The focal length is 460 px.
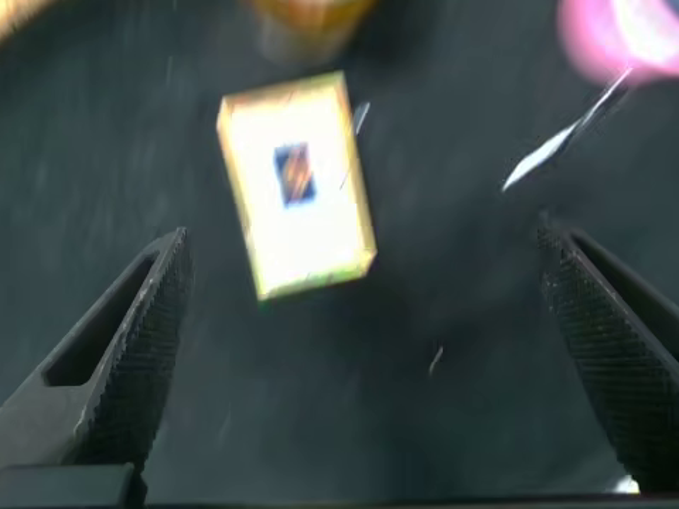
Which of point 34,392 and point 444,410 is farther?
point 444,410

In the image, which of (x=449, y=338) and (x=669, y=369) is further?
(x=449, y=338)

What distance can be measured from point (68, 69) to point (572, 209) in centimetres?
28.7

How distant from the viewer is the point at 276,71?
0.781 feet

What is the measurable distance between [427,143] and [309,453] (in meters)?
0.20

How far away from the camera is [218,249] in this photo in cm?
25.5

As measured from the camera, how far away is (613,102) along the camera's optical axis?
0.26 metres

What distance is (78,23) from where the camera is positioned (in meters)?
0.22

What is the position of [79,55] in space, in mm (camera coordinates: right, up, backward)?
(-133, 102, -227)

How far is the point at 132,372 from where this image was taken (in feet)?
0.27

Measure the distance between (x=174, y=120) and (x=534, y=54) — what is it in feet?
0.65

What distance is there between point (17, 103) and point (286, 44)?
0.14m

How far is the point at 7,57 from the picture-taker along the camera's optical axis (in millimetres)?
224

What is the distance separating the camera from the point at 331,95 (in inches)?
9.23

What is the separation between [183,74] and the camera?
234 millimetres

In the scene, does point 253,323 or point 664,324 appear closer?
point 664,324

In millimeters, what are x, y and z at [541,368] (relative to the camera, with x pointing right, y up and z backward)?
(126, -71, -290)
